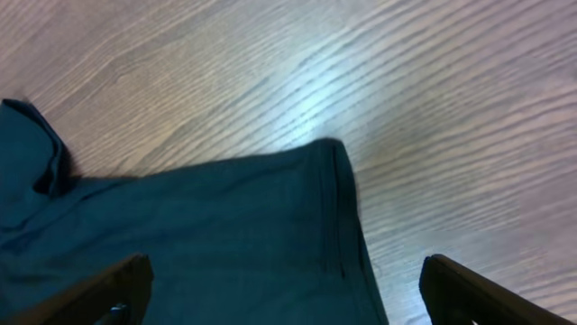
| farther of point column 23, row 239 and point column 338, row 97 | point column 23, row 239 |
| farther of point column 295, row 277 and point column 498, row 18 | point column 295, row 277 |
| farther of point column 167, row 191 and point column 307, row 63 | point column 167, row 191 |
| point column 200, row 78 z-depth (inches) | 12.1 |
